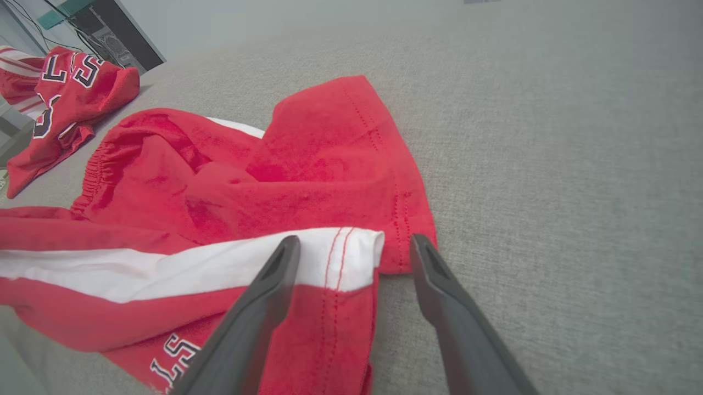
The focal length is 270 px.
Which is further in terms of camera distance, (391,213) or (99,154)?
(99,154)

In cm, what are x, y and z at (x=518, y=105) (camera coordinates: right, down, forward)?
(10.2, -5.6, 16.4)

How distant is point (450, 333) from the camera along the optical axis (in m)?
0.068

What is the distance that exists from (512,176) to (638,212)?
5.1cm

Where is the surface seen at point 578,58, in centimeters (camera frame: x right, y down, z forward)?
(15.4, -9.3, 17.8)

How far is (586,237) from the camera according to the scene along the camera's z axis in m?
0.112

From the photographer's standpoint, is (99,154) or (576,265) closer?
(576,265)

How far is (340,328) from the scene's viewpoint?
9.4 cm

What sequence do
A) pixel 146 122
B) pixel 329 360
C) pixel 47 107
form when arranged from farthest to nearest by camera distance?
pixel 47 107
pixel 146 122
pixel 329 360

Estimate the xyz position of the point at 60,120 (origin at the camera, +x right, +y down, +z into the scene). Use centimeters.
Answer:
(-36.2, -9.5, 32.3)

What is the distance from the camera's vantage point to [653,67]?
0.516 ft

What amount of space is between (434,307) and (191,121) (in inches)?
8.61

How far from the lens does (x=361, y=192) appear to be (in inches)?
5.03

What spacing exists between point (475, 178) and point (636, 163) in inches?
2.87

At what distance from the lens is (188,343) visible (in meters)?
0.116

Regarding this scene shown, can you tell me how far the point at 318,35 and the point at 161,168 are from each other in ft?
0.808

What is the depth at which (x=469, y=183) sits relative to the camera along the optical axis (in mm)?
141

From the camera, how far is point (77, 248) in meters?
0.153

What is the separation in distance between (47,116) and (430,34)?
46.0 cm

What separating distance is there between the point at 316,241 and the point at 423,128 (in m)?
0.111

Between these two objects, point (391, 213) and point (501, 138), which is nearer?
point (391, 213)

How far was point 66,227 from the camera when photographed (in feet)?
0.513

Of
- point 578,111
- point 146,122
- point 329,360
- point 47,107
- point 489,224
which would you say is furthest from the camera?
point 47,107
